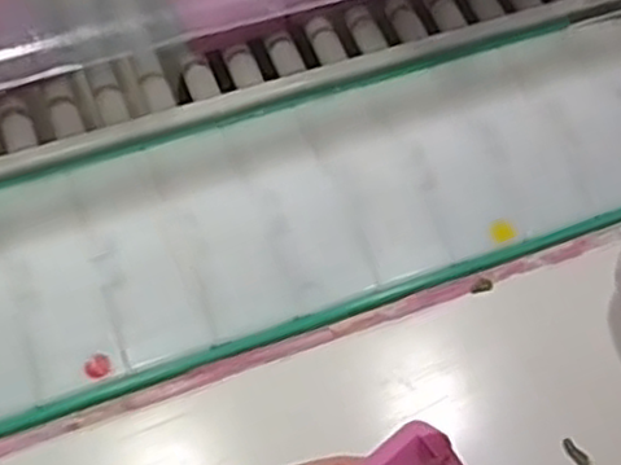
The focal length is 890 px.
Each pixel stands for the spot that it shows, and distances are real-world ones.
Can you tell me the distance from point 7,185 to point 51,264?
0.160 feet

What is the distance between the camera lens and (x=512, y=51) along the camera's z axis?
469 millimetres

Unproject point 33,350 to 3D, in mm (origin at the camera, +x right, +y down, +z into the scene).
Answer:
(-117, 51, 393)

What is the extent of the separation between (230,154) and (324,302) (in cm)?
9.2

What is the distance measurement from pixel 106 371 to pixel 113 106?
0.493 ft

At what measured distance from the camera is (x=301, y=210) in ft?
1.382

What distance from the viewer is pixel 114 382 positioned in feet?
1.264

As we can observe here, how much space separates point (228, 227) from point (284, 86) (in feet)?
0.307

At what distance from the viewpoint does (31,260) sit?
41.5 centimetres

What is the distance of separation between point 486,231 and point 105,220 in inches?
6.92

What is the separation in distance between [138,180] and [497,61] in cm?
19.2

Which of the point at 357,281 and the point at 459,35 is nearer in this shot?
the point at 357,281

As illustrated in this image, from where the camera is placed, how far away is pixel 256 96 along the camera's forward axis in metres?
0.467

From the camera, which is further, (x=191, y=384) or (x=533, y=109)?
(x=533, y=109)

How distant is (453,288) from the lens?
40.5 centimetres

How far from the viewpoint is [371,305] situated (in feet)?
1.313

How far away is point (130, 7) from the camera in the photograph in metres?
0.509

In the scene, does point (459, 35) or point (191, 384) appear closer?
point (191, 384)

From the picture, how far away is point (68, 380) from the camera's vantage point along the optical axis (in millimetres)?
386

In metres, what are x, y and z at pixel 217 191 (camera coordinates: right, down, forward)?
(-0.043, -0.019, 0.430)

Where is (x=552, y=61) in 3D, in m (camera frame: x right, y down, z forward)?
(0.127, -0.089, 0.465)
